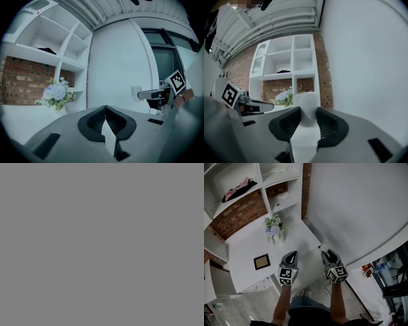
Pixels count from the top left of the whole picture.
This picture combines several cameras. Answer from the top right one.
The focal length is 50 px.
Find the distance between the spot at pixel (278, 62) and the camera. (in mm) 871 millimetres, roughly.
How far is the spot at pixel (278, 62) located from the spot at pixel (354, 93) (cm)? Best guess: 114.9 centimetres.
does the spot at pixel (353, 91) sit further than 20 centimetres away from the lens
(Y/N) Y
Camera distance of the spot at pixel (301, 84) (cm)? Roughly 85.9 centimetres from the viewpoint.
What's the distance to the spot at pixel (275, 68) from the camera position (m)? 0.860 metres, roughly.
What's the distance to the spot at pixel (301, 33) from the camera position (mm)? About 1059 millimetres from the camera.
